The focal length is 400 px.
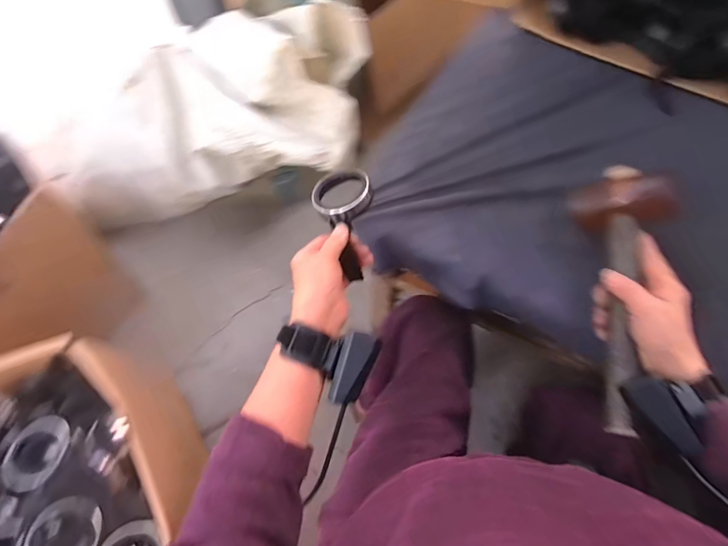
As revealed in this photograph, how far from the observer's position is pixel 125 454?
502 mm

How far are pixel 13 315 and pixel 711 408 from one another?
918mm

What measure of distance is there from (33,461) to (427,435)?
511 millimetres

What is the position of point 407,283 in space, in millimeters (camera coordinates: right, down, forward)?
(73, 17, 667)

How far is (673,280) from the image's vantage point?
394 millimetres

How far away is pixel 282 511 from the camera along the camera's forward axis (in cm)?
33.5

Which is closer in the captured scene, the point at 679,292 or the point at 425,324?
the point at 679,292

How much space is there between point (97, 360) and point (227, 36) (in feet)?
2.41

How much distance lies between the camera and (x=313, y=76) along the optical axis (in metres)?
0.80

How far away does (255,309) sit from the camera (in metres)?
0.94

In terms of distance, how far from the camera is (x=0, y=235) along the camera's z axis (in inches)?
25.77

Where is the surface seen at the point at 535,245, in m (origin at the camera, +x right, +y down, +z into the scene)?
(0.213, -0.035, 0.496)

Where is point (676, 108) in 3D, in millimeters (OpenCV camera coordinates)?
(473, -249, 606)

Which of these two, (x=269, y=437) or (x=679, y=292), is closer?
(x=269, y=437)

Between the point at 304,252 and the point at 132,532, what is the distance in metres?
0.39

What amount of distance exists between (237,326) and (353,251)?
0.56 m

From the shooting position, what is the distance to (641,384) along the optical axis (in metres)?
0.36

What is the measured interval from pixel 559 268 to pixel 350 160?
0.38 m

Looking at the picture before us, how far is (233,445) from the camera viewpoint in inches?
13.25

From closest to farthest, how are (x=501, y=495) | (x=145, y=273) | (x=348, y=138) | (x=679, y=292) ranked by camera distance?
(x=501, y=495), (x=679, y=292), (x=348, y=138), (x=145, y=273)

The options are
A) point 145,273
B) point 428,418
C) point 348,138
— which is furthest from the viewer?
point 145,273

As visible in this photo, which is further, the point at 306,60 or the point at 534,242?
the point at 306,60

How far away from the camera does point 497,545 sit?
253 millimetres
